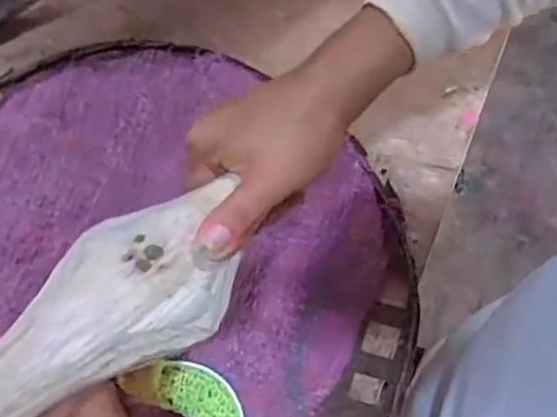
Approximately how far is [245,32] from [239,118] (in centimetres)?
23.2

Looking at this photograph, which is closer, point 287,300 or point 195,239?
point 195,239

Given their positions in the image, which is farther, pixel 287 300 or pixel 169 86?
pixel 169 86

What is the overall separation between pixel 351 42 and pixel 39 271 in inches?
10.64

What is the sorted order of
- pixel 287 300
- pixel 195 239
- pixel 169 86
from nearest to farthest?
pixel 195 239 → pixel 287 300 → pixel 169 86

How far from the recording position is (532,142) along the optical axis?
1.528 metres

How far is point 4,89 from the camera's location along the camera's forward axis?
0.525m

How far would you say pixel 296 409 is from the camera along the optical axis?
0.417 metres

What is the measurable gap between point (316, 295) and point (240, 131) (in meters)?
0.153

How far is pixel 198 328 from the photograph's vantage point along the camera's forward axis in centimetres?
28.9

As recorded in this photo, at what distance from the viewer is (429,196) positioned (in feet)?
1.604

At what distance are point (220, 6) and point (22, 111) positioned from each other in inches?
7.09

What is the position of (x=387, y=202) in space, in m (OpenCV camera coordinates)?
(0.079, -0.003, 0.473)

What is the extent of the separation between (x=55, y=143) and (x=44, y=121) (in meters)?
0.020

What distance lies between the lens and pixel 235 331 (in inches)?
17.31

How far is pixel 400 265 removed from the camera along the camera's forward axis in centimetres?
45.8

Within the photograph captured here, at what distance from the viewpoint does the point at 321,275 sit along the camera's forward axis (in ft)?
1.499

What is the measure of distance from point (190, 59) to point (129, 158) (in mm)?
93

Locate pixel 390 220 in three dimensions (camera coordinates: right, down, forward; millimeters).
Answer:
(80, 10, 468)

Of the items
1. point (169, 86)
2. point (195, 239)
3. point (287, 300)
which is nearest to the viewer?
point (195, 239)

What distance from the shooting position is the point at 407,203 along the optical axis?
48.7 cm

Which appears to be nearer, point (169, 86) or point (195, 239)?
point (195, 239)

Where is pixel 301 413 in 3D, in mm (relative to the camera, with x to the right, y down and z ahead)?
(15, 134, 416)
